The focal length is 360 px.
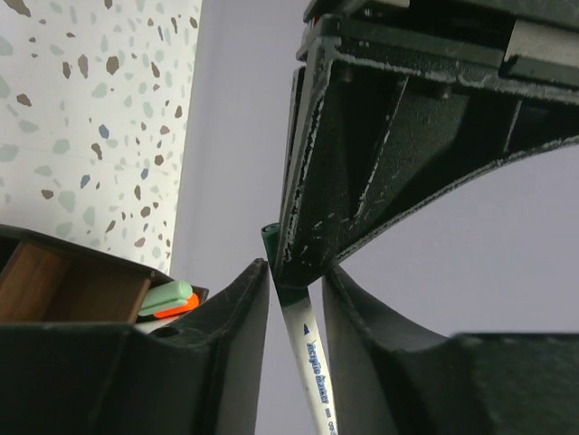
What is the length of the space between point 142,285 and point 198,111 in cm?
35.4

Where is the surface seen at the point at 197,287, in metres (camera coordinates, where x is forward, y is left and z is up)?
(0.349, 0.097, -0.063)

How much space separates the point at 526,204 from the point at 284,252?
43.1 centimetres

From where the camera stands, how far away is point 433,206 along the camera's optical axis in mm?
469

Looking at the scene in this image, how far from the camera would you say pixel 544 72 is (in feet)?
0.314

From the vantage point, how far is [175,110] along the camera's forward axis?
0.491 m

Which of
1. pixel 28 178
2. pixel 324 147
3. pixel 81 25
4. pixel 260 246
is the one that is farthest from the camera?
pixel 260 246

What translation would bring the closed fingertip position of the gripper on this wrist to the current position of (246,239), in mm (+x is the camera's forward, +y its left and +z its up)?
(404, 76, -8)

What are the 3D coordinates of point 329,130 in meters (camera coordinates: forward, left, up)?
(0.102, -0.009, 0.027)

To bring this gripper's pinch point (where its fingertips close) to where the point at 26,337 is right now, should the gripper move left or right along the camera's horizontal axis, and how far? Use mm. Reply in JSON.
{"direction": "left", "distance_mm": 25}

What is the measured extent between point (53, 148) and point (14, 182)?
0.047 m

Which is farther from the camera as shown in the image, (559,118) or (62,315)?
(62,315)

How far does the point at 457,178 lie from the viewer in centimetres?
11.4

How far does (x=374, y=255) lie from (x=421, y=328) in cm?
42.2

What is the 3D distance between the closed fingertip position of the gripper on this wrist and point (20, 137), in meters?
0.287

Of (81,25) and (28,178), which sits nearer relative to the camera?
(28,178)

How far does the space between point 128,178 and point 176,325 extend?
15.52 inches

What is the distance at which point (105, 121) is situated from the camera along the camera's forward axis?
377mm

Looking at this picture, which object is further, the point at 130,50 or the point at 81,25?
the point at 130,50

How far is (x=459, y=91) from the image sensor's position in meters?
0.100

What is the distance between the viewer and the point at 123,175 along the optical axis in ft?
1.365

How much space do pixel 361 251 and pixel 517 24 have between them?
0.416m

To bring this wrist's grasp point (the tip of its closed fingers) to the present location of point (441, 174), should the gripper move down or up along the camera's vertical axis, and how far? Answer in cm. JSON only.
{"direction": "up", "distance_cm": 3.4}

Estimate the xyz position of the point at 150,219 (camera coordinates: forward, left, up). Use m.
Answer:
(0.477, 0.196, 0.004)

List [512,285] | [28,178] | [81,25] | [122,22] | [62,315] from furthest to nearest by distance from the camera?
[512,285], [122,22], [81,25], [28,178], [62,315]

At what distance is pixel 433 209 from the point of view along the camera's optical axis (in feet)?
1.539

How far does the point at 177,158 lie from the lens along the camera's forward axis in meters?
0.513
